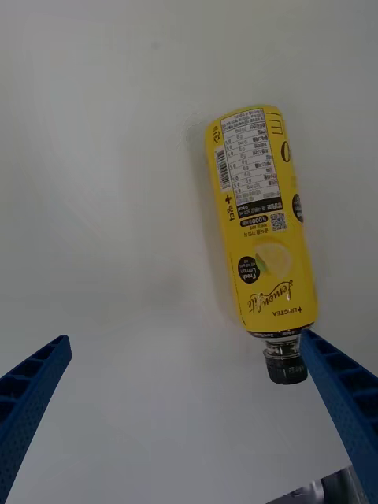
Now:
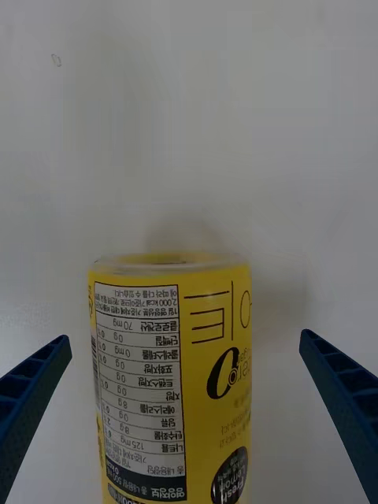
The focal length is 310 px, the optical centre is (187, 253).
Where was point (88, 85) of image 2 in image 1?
[173, 58]
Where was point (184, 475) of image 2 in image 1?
[280, 196]
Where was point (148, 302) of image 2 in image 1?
[251, 116]
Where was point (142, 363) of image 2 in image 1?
[253, 144]
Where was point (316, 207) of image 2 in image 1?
[298, 109]
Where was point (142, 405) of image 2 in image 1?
[256, 164]
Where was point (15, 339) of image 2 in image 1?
[147, 200]
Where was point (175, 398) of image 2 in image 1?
[270, 157]
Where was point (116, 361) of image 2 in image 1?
[240, 148]
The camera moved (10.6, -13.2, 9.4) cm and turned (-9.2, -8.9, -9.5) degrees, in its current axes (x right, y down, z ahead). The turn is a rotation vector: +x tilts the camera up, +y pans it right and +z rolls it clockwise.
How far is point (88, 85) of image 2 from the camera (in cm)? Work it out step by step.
Match in image 1: (173, 58)
Lens distortion: small
With the camera's turn undone = (173, 58) rotated by (9.2, 8.9, 9.5) degrees = (264, -19)
Shift in x = 264 - 88 = 176 px
Pixels from centre = 264 - 187 = 77 px
Depth = (focal length · move right - pixels from centre · move ahead) / shift = (310 · 10.6 - 77 · 9.4) / 176 = (3286 - 723.8) / 176 = 2562.2 / 176 = 14.6 cm
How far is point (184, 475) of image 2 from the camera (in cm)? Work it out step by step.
Match in image 1: (280, 196)
Lens distortion: small
With the camera's turn undone = (280, 196) rotated by (9.2, 8.9, 9.5) degrees = (354, 160)
Shift in y = 160 - 475 = -315 px
Pixels from centre = 160 - 253 = -93 px
Depth = (focal length · move down - pixels from centre · move ahead) / shift = (310 · (-13.2) - (-93) · 9.4) / (-315) = (-4092 - (-874.2)) / (-315) = -3217.8 / (-315) = 10.2 cm
